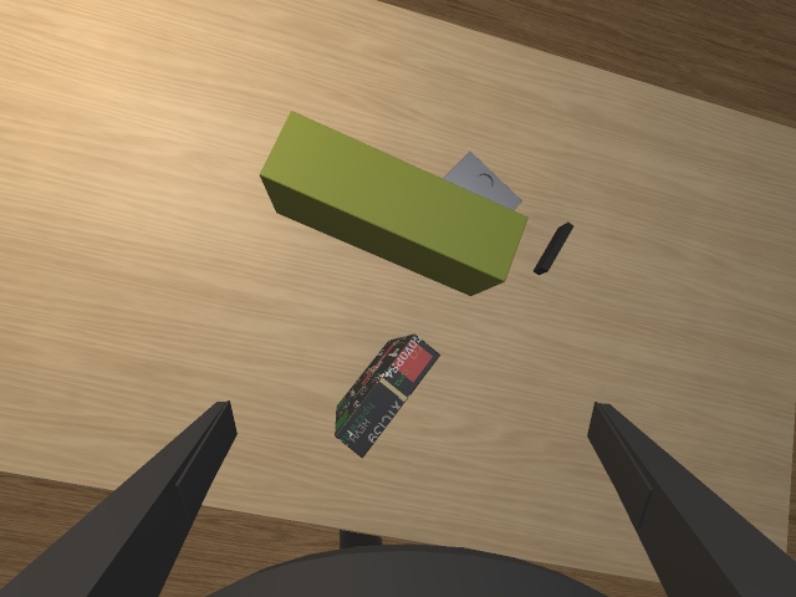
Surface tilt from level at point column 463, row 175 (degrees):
0
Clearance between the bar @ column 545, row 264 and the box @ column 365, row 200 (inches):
2.3
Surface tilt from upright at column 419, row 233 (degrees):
90
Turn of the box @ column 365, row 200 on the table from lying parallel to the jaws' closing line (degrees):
22
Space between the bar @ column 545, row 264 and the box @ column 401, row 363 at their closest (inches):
6.9
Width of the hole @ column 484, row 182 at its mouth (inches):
0.8
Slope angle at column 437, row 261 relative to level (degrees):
90
